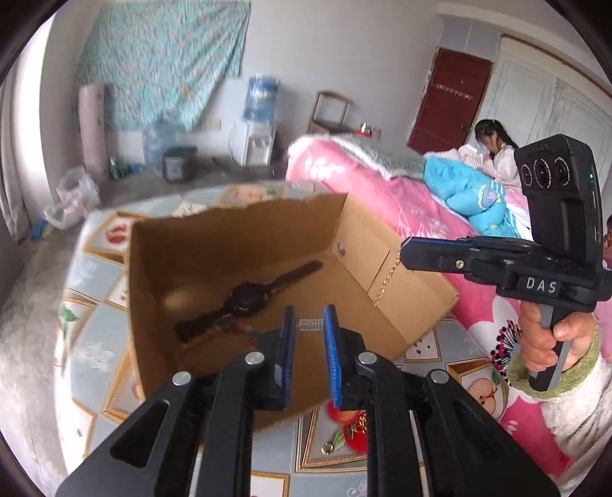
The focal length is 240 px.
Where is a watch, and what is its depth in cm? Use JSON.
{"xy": [245, 302], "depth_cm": 27.3}
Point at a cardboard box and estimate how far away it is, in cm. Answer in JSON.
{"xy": [402, 298], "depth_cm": 29.0}
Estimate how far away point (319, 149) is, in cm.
73.3
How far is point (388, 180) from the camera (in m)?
0.655
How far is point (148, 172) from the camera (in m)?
1.428
